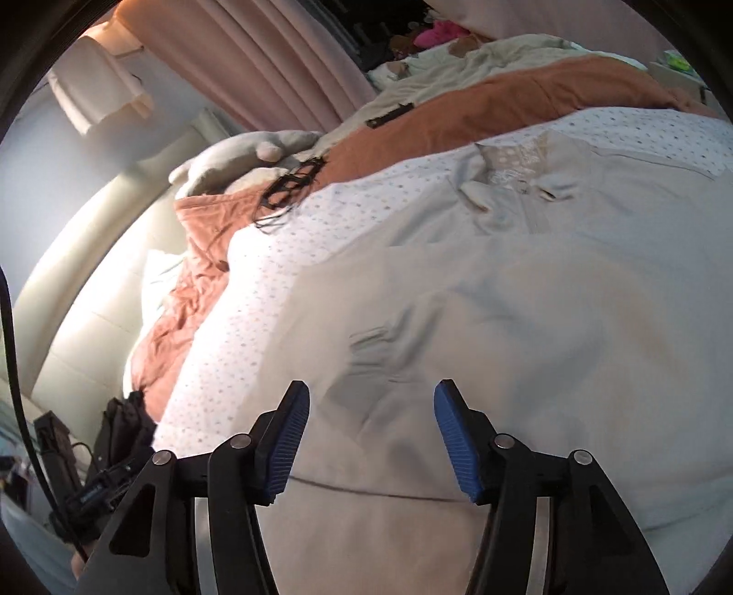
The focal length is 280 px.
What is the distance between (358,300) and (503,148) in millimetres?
301

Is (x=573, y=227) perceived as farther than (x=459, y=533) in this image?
Yes

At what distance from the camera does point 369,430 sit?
0.656 feet

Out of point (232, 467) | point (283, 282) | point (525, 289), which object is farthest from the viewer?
point (283, 282)

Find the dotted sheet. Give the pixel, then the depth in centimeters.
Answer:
(257,302), 48.1 centimeters

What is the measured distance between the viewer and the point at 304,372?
0.897 feet

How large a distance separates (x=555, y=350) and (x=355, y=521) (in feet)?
0.582

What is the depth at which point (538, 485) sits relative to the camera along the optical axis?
0.199 ft

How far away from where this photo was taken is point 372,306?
279 millimetres

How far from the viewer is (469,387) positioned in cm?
17.9

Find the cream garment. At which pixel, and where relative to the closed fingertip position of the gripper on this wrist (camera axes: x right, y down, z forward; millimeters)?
(504, 284), offset (108, -63, 83)

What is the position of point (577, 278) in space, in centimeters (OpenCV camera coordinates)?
(16.0, -3.0, 17.5)

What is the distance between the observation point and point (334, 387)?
0.243 metres

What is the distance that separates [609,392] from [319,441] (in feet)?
0.709

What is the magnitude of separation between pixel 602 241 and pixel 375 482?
0.263m

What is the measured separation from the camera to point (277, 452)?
0.255ft

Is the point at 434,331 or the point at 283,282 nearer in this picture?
the point at 434,331

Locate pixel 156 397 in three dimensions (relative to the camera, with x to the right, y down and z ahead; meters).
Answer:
(-0.534, 0.201, 0.540)

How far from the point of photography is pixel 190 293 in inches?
30.32
